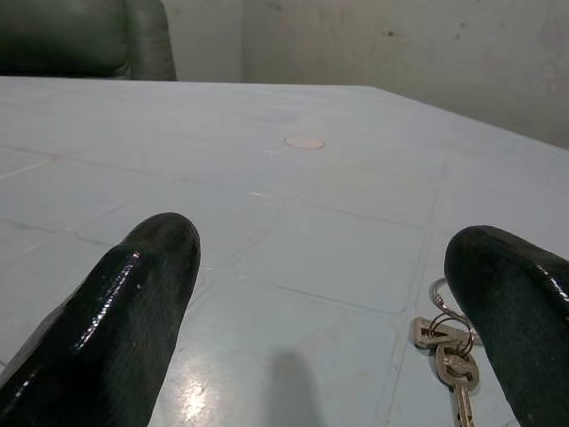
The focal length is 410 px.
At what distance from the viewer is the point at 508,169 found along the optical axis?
1.476 ft

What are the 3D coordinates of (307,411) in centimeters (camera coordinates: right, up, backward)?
(0.9, -7.7, -15.8)

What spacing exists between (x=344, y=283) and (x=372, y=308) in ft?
0.079

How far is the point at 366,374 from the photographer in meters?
0.176

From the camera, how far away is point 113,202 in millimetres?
298

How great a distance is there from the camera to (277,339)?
0.191m

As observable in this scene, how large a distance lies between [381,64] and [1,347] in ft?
3.291

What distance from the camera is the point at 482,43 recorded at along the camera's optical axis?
0.790m

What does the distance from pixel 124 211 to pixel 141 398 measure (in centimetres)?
23.5

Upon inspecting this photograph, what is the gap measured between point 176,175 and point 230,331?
194 mm

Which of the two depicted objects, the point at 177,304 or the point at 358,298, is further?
the point at 358,298

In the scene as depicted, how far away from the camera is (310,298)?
0.718 ft

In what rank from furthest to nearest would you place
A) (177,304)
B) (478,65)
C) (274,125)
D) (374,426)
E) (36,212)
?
(478,65)
(274,125)
(36,212)
(374,426)
(177,304)

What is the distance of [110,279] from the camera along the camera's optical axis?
69 mm

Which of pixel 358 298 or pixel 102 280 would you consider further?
pixel 358 298

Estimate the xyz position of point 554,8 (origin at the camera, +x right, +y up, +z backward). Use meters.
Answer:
(0.460, 0.349, -0.657)

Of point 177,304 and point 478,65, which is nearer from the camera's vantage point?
point 177,304

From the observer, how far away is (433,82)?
0.885m

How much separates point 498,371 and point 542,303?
0.022 meters

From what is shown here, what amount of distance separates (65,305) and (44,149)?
0.372 meters

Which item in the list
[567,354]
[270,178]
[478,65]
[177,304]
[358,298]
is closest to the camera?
[567,354]

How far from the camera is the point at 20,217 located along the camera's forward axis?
0.875 feet

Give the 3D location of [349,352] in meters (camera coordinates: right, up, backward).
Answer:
(0.030, -0.064, -0.187)
